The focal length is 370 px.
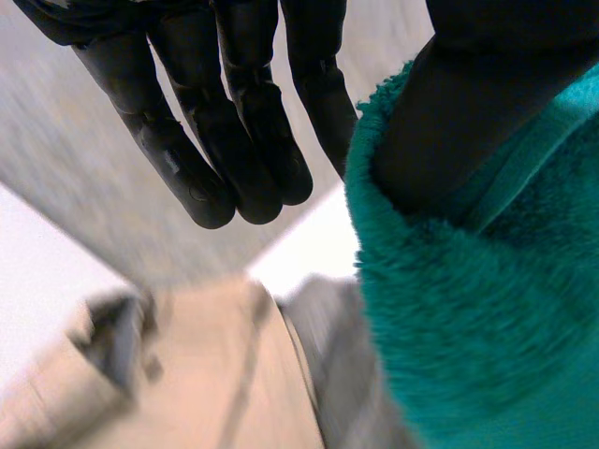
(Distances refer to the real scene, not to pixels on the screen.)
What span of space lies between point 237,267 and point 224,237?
70 millimetres

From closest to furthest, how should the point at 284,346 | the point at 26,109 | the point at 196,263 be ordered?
1. the point at 284,346
2. the point at 26,109
3. the point at 196,263

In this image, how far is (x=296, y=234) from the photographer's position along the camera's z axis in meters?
0.668

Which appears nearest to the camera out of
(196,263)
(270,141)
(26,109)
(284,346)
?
(270,141)

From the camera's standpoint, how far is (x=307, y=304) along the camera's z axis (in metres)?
0.378

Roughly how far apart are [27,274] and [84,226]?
4.39 inches

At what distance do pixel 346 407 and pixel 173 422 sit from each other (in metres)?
0.133

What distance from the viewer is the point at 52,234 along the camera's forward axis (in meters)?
0.614

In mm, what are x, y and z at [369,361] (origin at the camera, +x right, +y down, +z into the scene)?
(58, 112, 307)

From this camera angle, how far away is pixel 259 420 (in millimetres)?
260

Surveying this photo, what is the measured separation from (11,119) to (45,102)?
56 mm

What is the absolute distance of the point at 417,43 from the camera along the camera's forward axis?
2.166 ft

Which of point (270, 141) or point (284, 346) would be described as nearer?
point (270, 141)

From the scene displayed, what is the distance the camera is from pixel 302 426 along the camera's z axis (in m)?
0.256

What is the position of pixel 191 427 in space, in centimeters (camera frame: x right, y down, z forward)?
(-8.1, 14.8, 27.0)

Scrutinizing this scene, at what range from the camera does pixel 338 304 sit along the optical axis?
0.363 m

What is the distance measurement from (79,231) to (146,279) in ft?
0.472

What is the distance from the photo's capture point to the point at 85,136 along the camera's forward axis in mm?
575

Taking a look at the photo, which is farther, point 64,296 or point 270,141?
point 64,296

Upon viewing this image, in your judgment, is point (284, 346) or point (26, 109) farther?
point (26, 109)

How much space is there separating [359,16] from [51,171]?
57.2cm

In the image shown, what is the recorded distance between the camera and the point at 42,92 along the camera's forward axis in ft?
1.762

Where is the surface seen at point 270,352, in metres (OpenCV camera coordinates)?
(-0.025, 0.104, 0.307)
